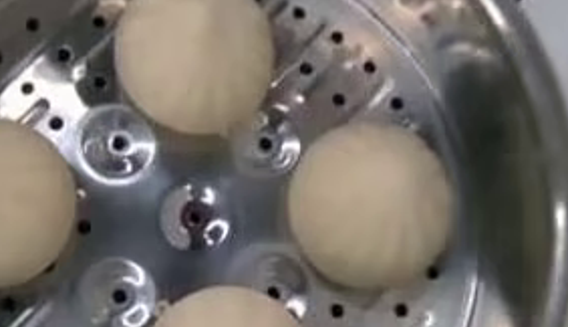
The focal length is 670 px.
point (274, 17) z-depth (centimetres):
36
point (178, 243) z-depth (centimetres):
31
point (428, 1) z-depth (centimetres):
32
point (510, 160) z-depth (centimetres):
31
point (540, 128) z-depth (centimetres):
29
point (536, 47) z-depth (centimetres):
29
